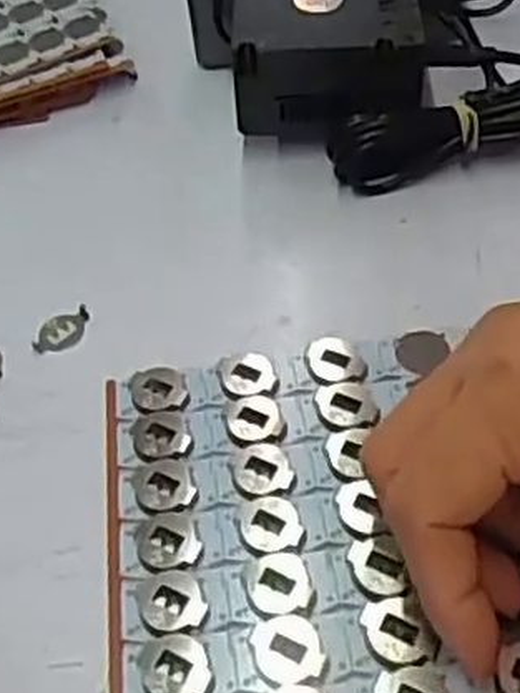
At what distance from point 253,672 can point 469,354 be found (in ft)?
0.336

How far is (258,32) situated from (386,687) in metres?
0.233

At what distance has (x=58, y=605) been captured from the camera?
29.8 cm

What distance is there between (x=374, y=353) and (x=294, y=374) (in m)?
0.029

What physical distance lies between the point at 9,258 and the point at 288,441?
0.481 ft

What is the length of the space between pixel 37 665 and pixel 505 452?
14.2 centimetres

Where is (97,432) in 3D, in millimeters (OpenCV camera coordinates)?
(-54, 27, 333)

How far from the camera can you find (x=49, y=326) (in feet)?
1.186

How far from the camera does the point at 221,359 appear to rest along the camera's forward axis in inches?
13.37

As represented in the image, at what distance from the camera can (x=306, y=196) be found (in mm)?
400

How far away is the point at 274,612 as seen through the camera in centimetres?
28.4

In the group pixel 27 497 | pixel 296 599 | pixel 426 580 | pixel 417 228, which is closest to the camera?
pixel 426 580

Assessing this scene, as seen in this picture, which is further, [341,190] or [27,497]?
[341,190]

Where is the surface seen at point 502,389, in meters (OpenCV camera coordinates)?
(0.058, 0.009, 0.240)

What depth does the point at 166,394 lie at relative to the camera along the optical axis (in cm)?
33.2

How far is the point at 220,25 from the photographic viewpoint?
43.1cm

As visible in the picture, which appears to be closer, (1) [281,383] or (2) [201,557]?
(2) [201,557]

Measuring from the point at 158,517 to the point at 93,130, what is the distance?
0.670 ft

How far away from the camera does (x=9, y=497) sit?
321 millimetres

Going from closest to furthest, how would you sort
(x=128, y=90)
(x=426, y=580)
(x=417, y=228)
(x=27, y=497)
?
(x=426, y=580), (x=27, y=497), (x=417, y=228), (x=128, y=90)

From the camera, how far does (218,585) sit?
293 millimetres

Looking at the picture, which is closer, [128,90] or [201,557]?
[201,557]

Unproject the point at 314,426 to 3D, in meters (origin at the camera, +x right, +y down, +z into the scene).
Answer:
(0.018, 0.024, 0.322)
